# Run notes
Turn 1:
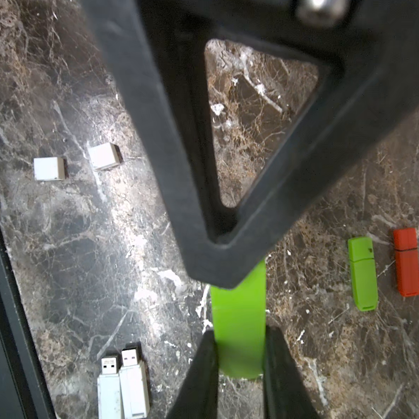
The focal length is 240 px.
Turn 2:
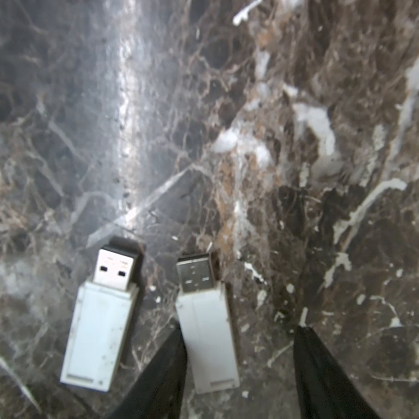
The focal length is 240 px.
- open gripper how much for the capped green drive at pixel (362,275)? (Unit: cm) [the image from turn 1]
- 2.2 cm
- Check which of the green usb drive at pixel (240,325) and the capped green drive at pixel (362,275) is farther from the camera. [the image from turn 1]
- the capped green drive
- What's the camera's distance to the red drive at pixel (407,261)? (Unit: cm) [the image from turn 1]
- 20.5 cm
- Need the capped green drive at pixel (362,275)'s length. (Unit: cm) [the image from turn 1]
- 6.1 cm
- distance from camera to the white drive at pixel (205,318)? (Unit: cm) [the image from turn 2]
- 8.9 cm
